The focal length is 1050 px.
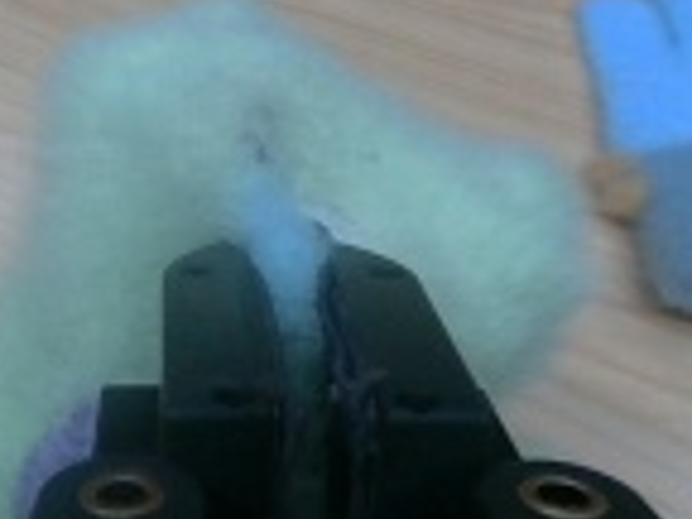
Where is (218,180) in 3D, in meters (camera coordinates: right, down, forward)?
(-0.016, -0.010, 0.127)

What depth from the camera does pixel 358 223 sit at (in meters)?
0.129

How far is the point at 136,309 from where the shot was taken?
137 millimetres

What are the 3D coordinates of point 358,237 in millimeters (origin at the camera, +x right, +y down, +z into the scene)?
(1, -3, 128)

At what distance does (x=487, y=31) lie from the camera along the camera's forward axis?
0.950ft

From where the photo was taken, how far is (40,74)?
259mm

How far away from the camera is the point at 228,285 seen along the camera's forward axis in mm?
96

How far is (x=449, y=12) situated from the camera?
0.292 m

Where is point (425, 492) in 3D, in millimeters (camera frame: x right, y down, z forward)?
(5, 17, 75)

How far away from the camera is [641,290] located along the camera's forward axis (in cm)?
24.5

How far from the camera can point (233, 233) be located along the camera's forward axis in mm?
123

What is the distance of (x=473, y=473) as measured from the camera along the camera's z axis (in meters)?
0.075
